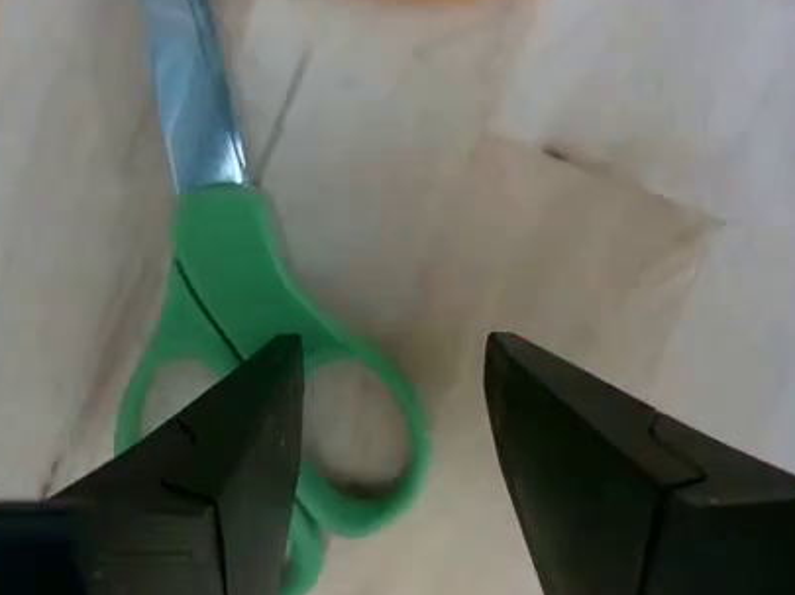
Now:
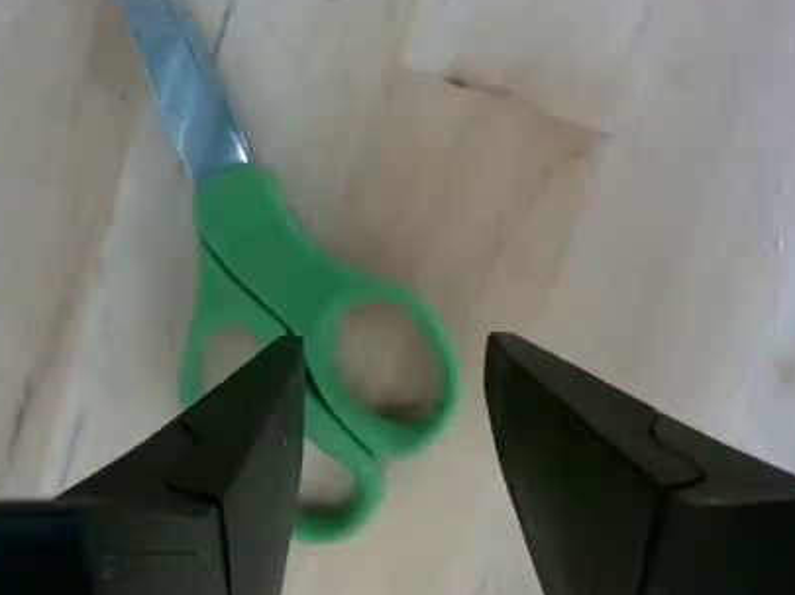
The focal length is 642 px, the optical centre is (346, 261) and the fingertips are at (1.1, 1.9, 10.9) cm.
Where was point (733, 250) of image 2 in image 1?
out of view
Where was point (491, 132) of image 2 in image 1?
[589, 208]
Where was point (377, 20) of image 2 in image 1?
[466, 76]
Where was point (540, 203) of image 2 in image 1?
[636, 295]
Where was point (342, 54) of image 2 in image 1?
[426, 114]
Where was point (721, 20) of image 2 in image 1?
out of view
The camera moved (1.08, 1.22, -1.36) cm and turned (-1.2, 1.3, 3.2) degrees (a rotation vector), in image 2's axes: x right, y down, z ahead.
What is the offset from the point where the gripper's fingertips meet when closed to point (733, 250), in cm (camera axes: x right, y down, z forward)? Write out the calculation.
Match in image 1: out of view, so can't triangulate
Depth ≈ 12.9 cm
Right of the camera = (x - centre x) * depth / focal length = (733 - 346) * 12.9 / 642 = 7.8 cm
Down from the camera = (y - centre y) * depth / focal length = (250 - 261) * 12.9 / 642 = -0.2 cm
From the fingertips = (right, down, depth) - fingertips = (7.8, -0.2, 12.9) - (1.1, 1.9, 10.9) = (6.7, -2.1, 2.0) cm
Would closing now pinch that exact spot? no
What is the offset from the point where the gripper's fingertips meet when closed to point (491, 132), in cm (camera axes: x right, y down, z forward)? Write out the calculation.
Match in image 1: (589, 208)
Lens distortion: small
With the camera's turn undone = (589, 208) rotated by (1.2, -1.3, -3.2) degrees = (569, 182)
Shift in x = 569 - 491 = 78 px
Pixels from centre = 569 - 346 = 223 px
Depth = (focal length * move right - pixels from centre * move ahead) / shift = (642 * 1.08 - 223 * (-1.36)) / 78 = (693.36 - (-303.28)) / 78 = 996.64 / 78 = 12.8 cm
Right of the camera = (x - centre x) * depth / focal length = (491 - 346) * 12.8 / 642 = 2.9 cm
Down from the camera = (y - centre y) * depth / focal length = (132 - 261) * 12.8 / 642 = -2.6 cm
From the fingertips = (right, down, depth) - fingertips = (2.9, -2.6, 12.8) - (1.1, 1.9, 10.9) = (1.8, -4.5, 1.9) cm
Would closing now pinch that exact spot? no
